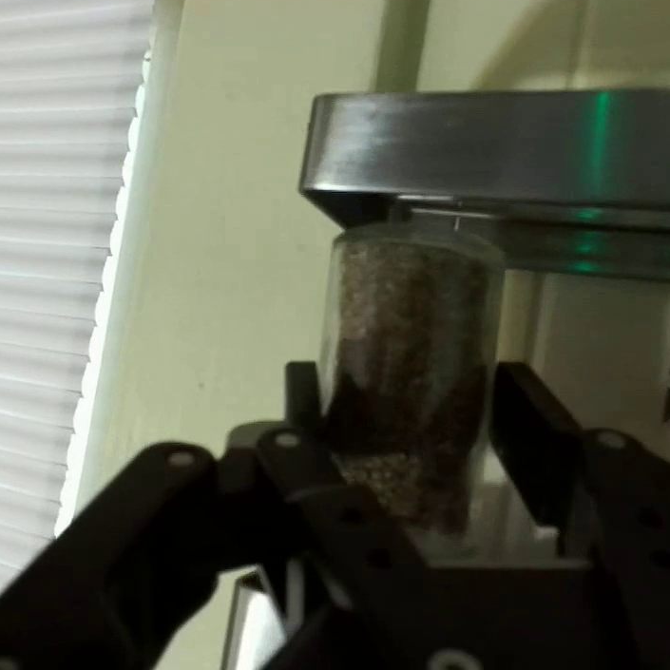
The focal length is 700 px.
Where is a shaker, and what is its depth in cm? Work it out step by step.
Position in the image: (408, 319)
Opposite edges: (317, 364), (488, 386)
Size in pixels = √((488 − 317)² + (386 − 364)²) = 172 px
Actual size ≈ 3.8 cm
Distance from the camera = focal length × actual size ÷ size in pixels = 700 × 3.8 ÷ 172 = 15.5 cm
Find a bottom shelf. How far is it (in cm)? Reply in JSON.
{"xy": [566, 143], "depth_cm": 15.3}
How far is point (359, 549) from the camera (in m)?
0.089
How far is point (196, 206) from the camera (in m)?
0.268
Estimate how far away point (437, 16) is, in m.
0.258
